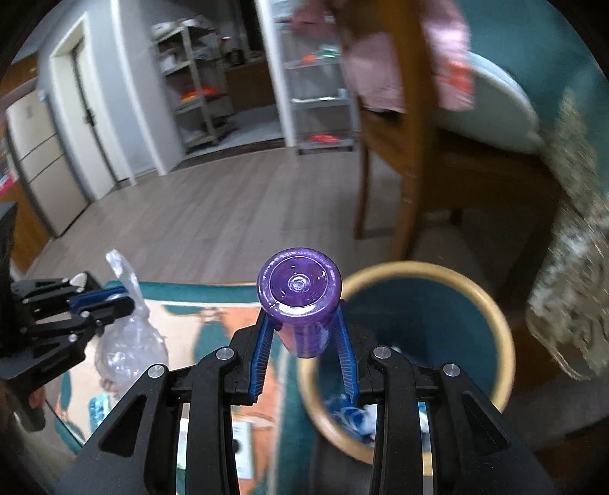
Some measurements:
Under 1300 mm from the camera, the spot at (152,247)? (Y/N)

Y

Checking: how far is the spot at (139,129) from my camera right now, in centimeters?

136.2 cm

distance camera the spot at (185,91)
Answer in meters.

1.707 m

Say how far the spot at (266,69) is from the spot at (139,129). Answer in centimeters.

196.7 cm

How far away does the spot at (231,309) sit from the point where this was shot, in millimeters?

329 mm

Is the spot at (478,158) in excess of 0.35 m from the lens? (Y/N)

N

